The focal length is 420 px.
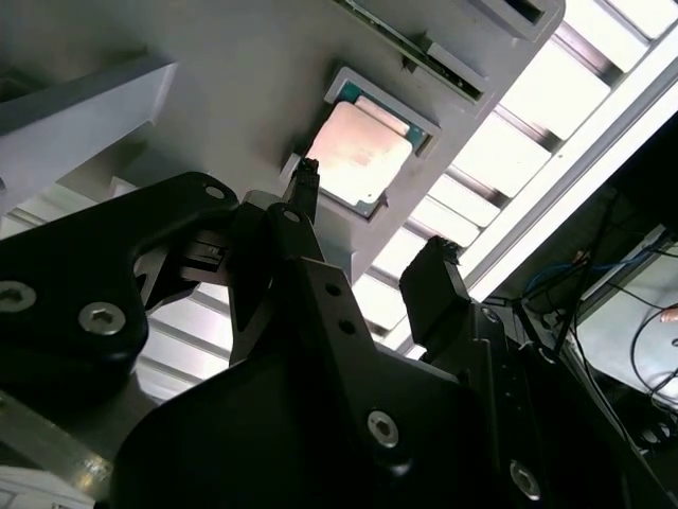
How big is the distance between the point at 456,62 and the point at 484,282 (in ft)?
0.478

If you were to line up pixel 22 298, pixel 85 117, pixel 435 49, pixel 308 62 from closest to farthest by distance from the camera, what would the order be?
pixel 22 298 < pixel 85 117 < pixel 435 49 < pixel 308 62

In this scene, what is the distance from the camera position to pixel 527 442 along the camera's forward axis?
2.94 inches

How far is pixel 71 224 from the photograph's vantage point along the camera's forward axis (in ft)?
0.254

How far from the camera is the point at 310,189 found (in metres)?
0.133

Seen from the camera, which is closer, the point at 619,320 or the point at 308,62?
the point at 308,62

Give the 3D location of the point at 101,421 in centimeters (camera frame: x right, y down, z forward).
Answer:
(-3.4, 2.4, 5.9)

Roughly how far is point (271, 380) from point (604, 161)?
23.2cm

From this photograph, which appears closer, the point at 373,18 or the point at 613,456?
the point at 613,456

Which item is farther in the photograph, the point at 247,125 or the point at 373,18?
the point at 247,125

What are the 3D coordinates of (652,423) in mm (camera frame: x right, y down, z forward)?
(1186, 644, 1565)

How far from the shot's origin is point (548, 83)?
206mm

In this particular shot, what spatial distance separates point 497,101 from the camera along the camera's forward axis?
204 millimetres

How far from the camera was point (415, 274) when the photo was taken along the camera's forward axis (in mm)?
150

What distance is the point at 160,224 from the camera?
89mm

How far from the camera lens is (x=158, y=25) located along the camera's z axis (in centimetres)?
19.0

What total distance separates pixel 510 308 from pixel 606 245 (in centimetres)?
31.3

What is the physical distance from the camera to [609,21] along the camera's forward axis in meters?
0.191

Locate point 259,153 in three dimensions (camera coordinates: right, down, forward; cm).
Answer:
(-4.1, -5.2, 22.1)

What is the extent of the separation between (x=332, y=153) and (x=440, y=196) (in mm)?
73

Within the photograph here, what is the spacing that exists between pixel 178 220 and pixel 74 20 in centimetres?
16.2

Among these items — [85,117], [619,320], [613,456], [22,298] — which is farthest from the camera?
[619,320]

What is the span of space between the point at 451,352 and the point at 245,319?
0.177 feet
